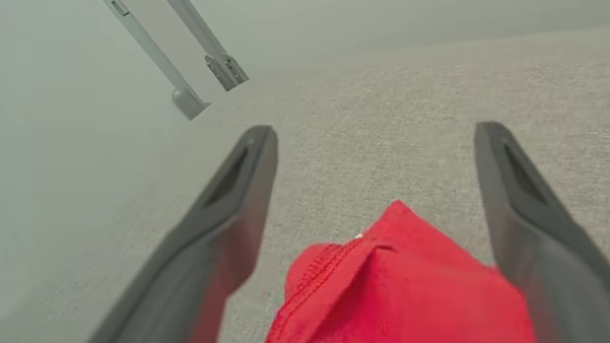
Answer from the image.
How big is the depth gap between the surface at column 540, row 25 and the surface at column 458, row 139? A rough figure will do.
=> It's 34 cm deeper.
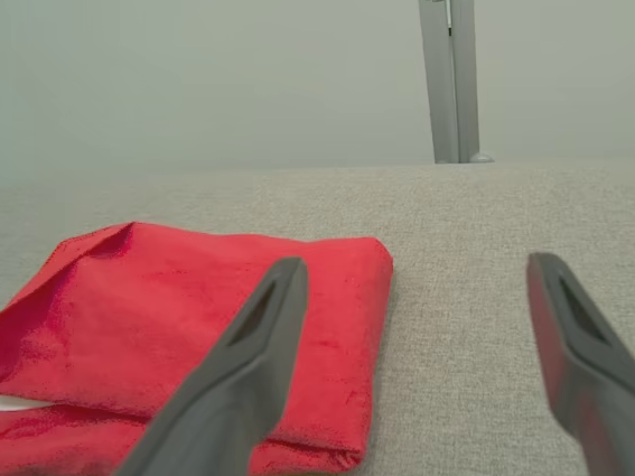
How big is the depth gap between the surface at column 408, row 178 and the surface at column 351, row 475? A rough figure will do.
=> It's 25 cm deeper.
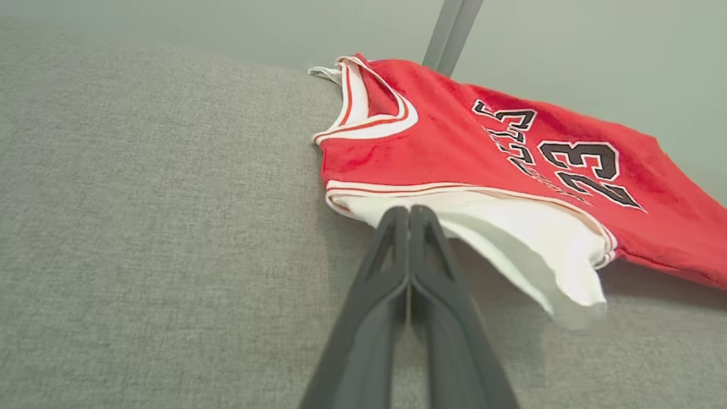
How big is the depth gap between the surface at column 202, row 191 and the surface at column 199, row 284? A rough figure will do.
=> It's 4 cm deeper.
